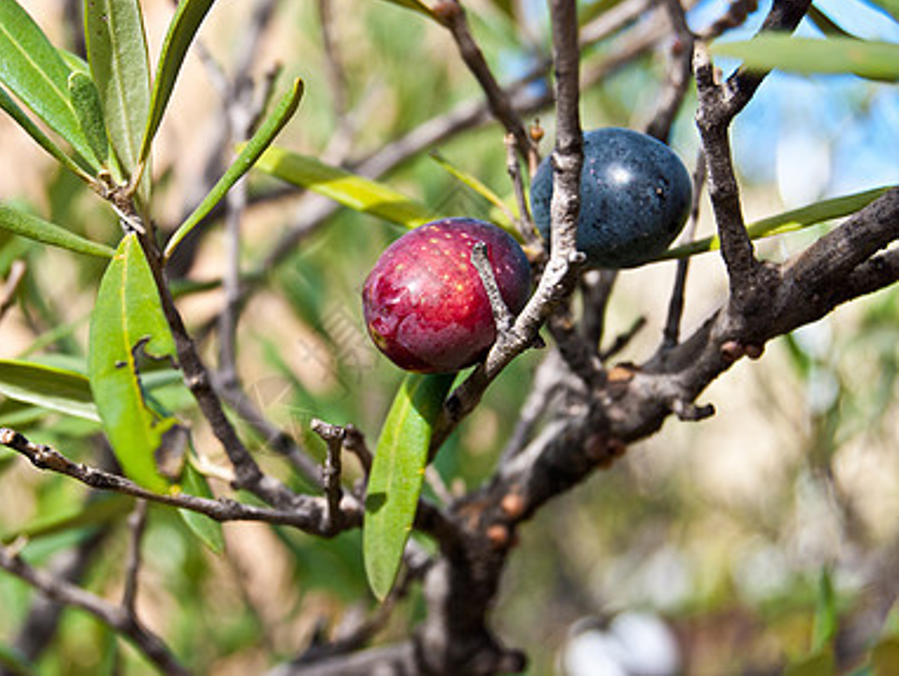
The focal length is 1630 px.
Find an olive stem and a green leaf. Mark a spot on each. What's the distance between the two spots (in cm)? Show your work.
Olive stem: pixel (493, 288), depth ≈ 18.0 cm
Green leaf: pixel (121, 354), depth ≈ 18.3 cm
Offset across the image ≈ 4.2 cm
Depth offset = 18.3 − 18.0 = 0.3 cm
Distance = √(offset across the image² + depth offset²) = √(4.2² + 0.3²) = 4.2 cm
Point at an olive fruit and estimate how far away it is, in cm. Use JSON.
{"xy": [441, 295], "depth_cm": 18.8}
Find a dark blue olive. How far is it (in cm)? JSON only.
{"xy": [622, 199], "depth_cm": 19.7}
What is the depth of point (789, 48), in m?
0.143
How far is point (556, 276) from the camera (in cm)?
17.9
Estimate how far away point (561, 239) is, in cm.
18.4
